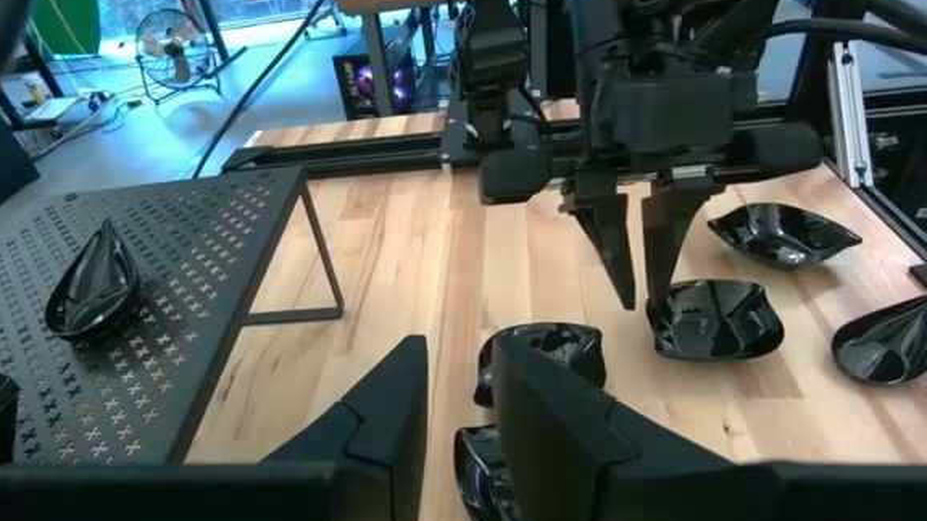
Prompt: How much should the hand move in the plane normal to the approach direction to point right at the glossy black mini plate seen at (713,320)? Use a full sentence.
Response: The gripper should go 21.3 cm to the right and 11.1 cm down.

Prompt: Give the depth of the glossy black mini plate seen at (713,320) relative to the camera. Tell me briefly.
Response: It's 38.8 cm away.

